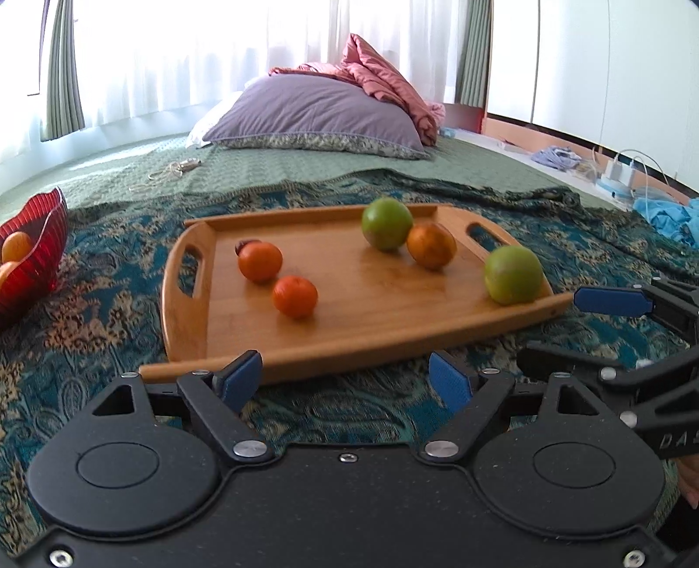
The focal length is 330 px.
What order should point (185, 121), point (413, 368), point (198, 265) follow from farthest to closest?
point (185, 121) > point (198, 265) > point (413, 368)

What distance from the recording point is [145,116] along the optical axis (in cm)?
125.7

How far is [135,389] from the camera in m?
0.076

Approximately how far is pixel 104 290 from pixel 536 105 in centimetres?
163.0

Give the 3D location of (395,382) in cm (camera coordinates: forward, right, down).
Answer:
(21.6, 3.3, 7.4)

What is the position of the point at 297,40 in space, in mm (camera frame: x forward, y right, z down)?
(1264, -241, -1135)

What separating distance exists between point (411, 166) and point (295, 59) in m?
1.019

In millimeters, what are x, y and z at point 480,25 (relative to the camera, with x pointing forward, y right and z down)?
(1300, 742, -1390)

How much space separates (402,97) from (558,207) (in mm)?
681

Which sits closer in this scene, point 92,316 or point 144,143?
point 92,316

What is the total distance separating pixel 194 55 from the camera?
1.171 meters

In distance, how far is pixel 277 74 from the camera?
94.4 centimetres

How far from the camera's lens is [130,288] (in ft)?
0.907

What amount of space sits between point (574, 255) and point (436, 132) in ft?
2.562

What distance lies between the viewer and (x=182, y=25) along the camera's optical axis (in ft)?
3.469

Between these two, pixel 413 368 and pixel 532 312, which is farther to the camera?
pixel 532 312

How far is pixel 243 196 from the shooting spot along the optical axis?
0.479 metres

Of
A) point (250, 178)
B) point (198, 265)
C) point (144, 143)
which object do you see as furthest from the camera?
point (144, 143)

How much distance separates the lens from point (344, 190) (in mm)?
567

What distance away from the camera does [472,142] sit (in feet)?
4.098

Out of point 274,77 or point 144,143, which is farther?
point 144,143

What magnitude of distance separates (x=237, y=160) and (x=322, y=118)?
27.3cm

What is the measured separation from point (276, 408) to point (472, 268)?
0.252 meters
